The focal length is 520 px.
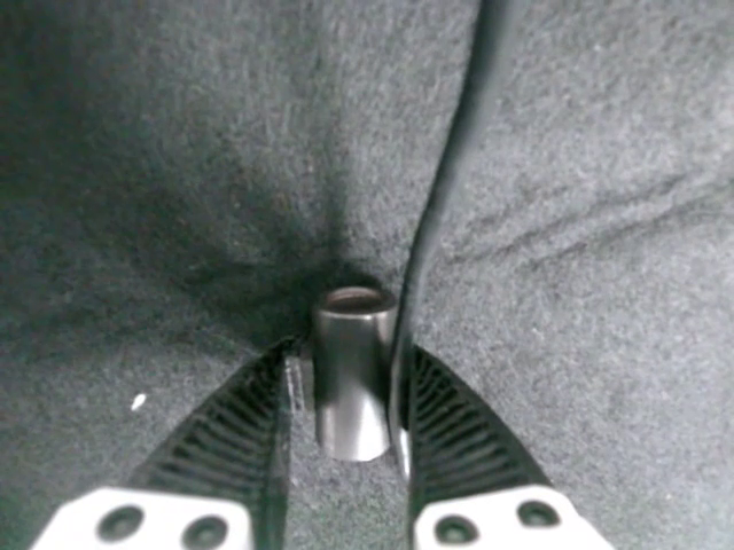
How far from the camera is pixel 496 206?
0.345ft

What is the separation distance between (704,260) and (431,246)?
0.188 feet

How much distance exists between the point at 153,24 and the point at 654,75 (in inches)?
3.57

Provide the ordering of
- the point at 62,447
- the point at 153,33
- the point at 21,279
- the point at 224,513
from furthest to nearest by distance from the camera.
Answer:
the point at 62,447, the point at 21,279, the point at 153,33, the point at 224,513

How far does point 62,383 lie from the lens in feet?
0.423

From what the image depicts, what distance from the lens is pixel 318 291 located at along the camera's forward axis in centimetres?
11.7

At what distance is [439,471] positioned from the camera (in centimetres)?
8.5

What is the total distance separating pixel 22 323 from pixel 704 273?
0.506ft

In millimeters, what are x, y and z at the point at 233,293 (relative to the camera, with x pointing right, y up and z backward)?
(-33, -4, -117)

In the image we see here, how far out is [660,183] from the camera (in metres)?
0.103

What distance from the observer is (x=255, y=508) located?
0.256ft

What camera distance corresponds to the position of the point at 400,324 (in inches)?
4.43

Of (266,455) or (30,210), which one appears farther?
(30,210)

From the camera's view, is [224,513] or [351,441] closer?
[224,513]

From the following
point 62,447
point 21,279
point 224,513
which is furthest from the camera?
point 62,447

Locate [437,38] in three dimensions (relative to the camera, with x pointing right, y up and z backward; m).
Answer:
(0.010, 0.042, -0.091)

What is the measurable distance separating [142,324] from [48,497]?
0.068 meters

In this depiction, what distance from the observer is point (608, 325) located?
116 millimetres

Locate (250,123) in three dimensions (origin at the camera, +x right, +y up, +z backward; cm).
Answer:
(-2.5, 2.9, -9.9)

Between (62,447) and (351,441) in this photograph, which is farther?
(62,447)

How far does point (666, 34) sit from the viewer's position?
91mm

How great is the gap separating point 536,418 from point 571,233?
4.8 cm

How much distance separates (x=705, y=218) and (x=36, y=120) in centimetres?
13.5
